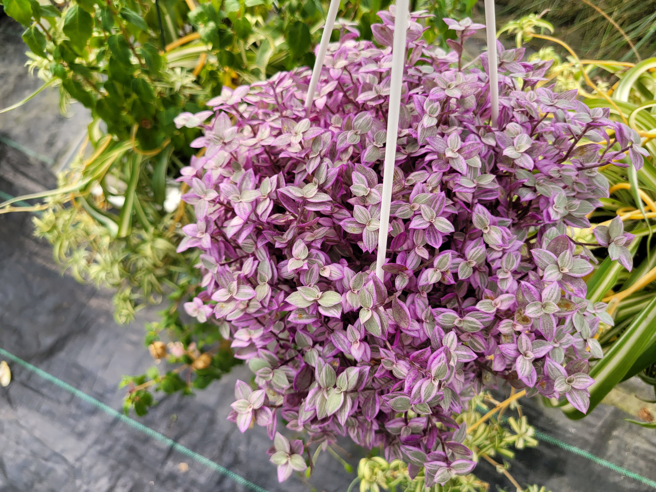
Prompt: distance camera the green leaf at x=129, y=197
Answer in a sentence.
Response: Seen from the camera, the green leaf at x=129, y=197 lies at a depth of 57.8 centimeters.

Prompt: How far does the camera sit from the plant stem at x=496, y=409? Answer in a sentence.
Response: The plant stem at x=496, y=409 has a depth from the camera of 53.5 centimeters.

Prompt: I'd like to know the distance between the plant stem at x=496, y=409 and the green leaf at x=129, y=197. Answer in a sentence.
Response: The actual distance between the plant stem at x=496, y=409 and the green leaf at x=129, y=197 is close to 43.7 centimeters.

